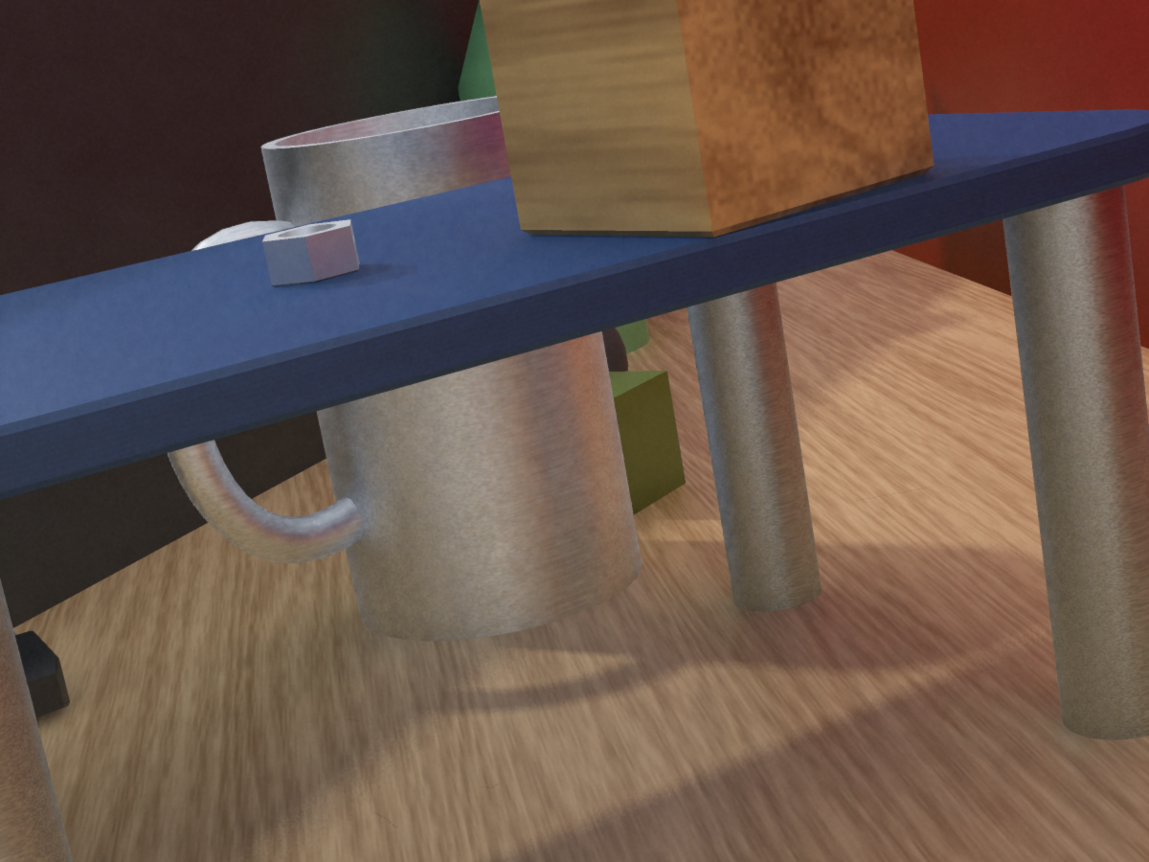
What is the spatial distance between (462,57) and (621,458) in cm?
28.6

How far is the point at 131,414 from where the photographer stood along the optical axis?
214 mm

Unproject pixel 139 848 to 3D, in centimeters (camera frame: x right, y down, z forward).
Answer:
(-7.5, 7.2, 33.0)

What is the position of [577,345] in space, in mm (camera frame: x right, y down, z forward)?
(1, -18, 405)

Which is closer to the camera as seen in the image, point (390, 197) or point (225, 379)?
point (225, 379)

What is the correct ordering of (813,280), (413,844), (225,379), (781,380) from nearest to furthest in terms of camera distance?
(225,379) < (413,844) < (781,380) < (813,280)

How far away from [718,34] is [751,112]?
1.1cm

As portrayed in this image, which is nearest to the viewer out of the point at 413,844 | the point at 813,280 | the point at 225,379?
the point at 225,379

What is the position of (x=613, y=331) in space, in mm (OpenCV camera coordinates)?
(11, -29, 554)

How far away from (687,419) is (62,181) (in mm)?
188

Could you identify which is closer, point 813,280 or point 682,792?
point 682,792

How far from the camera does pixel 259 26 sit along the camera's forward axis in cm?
56.7

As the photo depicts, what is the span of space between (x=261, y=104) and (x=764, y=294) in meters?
0.241

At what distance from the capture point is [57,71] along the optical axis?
0.492m

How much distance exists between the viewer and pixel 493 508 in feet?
1.305

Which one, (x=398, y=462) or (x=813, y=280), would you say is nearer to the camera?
(x=398, y=462)

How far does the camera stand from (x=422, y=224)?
0.319 m

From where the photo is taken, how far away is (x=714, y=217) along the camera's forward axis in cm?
24.9

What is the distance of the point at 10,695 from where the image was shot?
217 mm

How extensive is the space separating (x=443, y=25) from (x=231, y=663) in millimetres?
310

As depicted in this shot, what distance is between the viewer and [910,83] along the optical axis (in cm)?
26.9

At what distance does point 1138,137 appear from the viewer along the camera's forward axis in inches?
11.14

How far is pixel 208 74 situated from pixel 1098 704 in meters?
0.339
